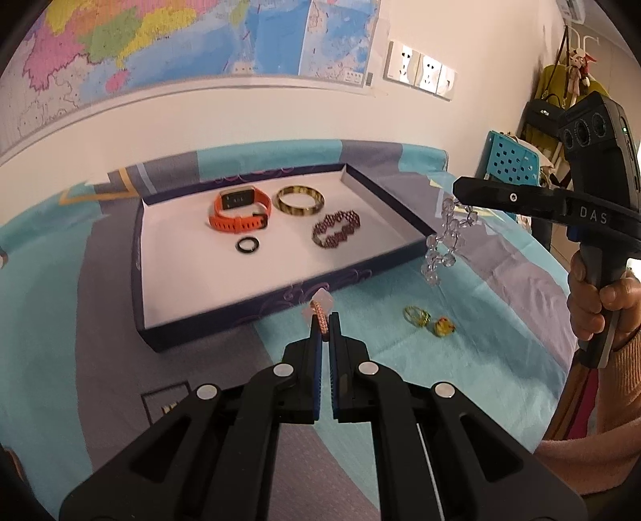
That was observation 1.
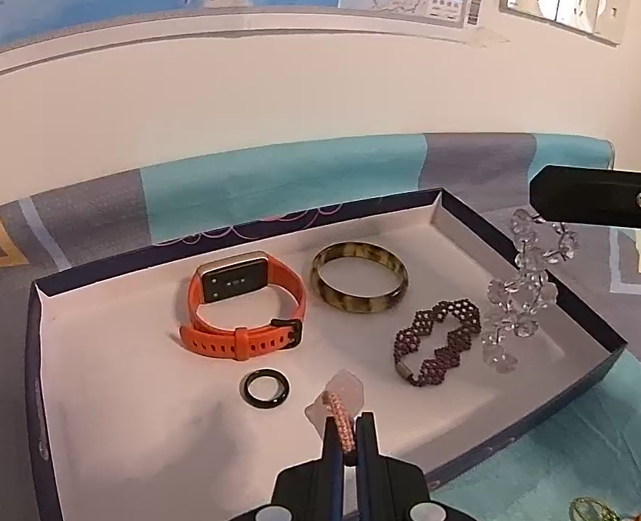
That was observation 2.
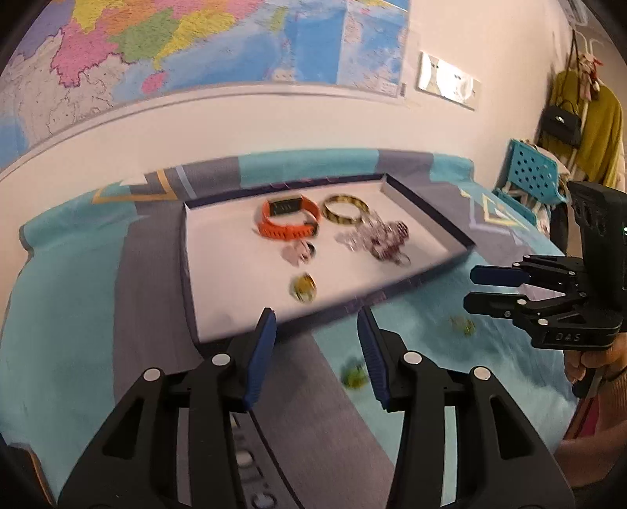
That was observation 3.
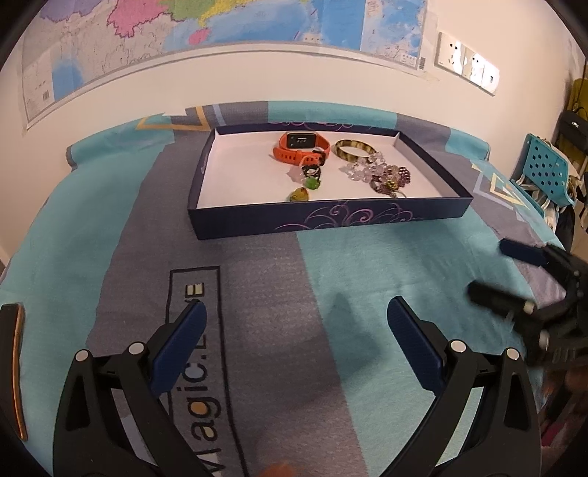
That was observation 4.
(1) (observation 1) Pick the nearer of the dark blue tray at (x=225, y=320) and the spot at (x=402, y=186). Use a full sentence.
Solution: Of the dark blue tray at (x=225, y=320) and the spot at (x=402, y=186), the lower depth value goes to the dark blue tray at (x=225, y=320).
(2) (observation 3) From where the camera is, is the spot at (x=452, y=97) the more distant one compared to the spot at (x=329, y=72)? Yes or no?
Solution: Yes.
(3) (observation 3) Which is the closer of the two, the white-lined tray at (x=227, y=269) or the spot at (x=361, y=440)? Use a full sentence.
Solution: Of the white-lined tray at (x=227, y=269) and the spot at (x=361, y=440), the camera is closer to the spot at (x=361, y=440).
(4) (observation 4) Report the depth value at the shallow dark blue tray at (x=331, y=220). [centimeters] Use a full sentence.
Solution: From where the picture was taken, the shallow dark blue tray at (x=331, y=220) is about 18.7 centimetres away.
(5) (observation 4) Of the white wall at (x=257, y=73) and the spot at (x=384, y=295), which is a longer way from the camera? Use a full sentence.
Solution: Depth comparison of the white wall at (x=257, y=73) and the spot at (x=384, y=295): the farther is the white wall at (x=257, y=73).
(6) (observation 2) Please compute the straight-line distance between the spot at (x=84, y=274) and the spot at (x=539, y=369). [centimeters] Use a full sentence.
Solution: The distance separating the spot at (x=84, y=274) and the spot at (x=539, y=369) is roughly 27.3 centimetres.
